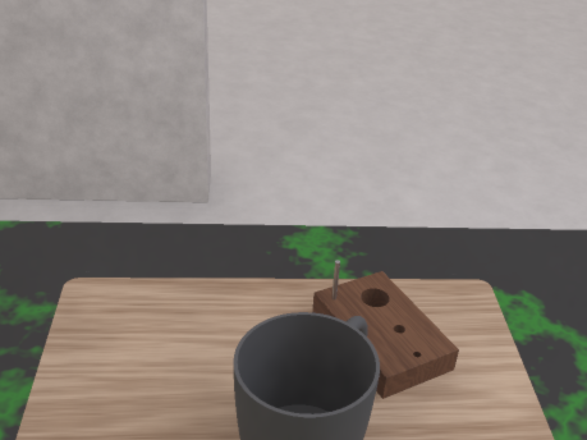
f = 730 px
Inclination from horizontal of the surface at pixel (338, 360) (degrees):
87
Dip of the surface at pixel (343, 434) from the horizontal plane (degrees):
88
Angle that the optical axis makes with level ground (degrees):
34
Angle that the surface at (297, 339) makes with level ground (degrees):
88
